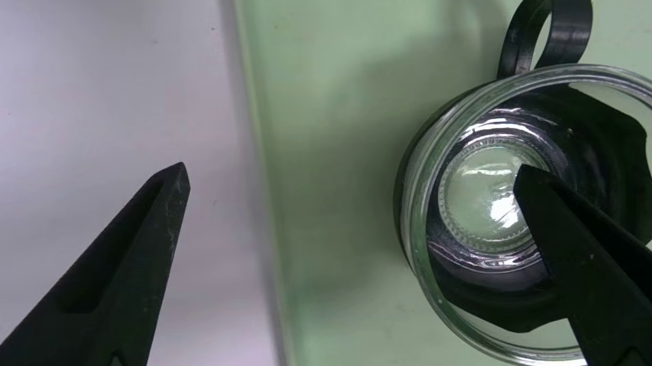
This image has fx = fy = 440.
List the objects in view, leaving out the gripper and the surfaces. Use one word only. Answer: cup
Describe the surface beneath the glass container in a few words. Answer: a smooth, pale green surface
I need to know which of the spot at (378, 243) and the spot at (474, 320) is farther from the camera. Answer: The spot at (378, 243)
How far away does the cup at (487, 206) sit from the point where this was shot? (Unit: cm) Answer: 15.7 cm
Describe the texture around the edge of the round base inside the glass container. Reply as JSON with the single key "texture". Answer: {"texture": "ridged"}
What's the distance from my viewpoint to the spot at (399, 38)? (Unit: cm) Answer: 15.1 cm
